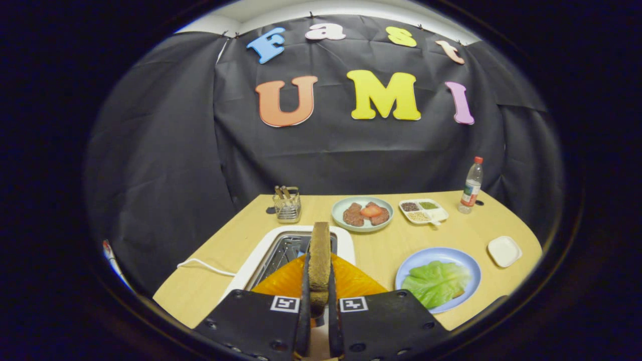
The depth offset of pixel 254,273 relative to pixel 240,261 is -0.19 meters.
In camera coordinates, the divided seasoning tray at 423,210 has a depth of 0.48 meters.
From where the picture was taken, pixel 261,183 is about 0.82 meters away.
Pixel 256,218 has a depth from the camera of 0.53 meters.
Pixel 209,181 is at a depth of 0.68 meters.
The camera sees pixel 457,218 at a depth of 0.40 meters.
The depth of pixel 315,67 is 0.60 meters.
